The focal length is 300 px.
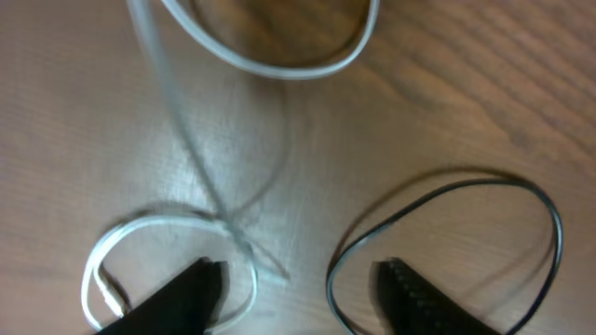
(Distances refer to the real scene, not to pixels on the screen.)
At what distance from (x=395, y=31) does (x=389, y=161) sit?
7.8 centimetres

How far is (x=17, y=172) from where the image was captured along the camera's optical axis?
16.9 centimetres

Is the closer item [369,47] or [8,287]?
[369,47]

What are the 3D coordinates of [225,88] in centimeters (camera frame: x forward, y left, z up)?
(16.7, 4.1, 4.4)

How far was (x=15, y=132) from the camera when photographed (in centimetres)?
16.1

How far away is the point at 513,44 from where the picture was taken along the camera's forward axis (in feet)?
0.585

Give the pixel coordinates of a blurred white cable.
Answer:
[187, 148]

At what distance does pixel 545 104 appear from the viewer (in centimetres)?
19.6

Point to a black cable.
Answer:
(558, 224)

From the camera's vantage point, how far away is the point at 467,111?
0.191 meters

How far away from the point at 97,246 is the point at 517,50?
288 mm

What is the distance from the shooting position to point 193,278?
78 millimetres

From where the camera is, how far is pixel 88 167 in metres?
0.173

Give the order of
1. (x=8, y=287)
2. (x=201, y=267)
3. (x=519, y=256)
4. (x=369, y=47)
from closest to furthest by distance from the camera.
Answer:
(x=201, y=267) → (x=369, y=47) → (x=8, y=287) → (x=519, y=256)

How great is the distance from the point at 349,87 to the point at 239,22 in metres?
0.069

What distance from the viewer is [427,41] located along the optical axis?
17.1cm

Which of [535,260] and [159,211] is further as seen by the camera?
[535,260]

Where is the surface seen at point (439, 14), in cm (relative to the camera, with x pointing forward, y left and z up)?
(16.7, -7.7, 8.6)

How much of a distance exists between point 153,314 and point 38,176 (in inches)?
6.50
